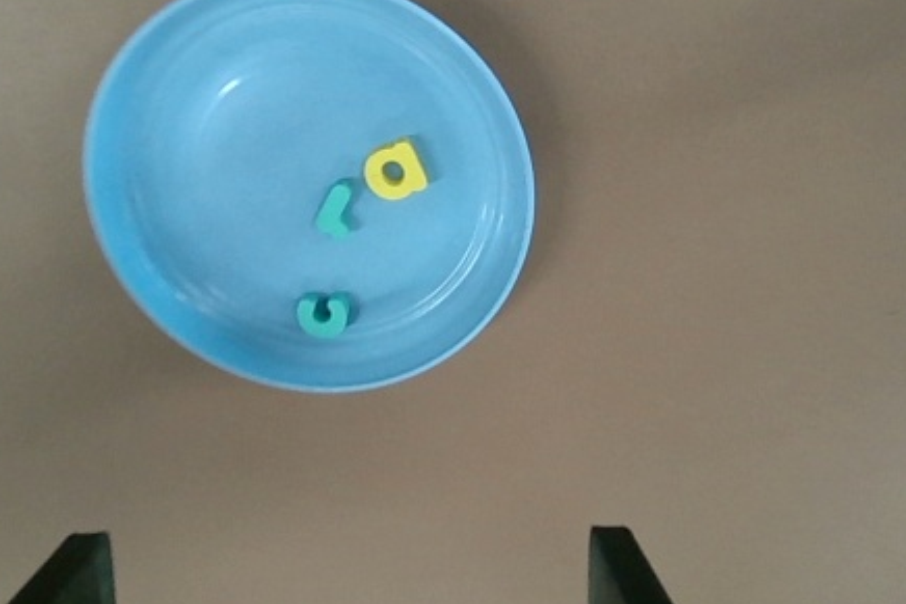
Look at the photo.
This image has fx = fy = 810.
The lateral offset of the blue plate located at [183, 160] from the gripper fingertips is 0.091 meters to the left.
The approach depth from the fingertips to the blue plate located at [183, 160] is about 0.208 meters.
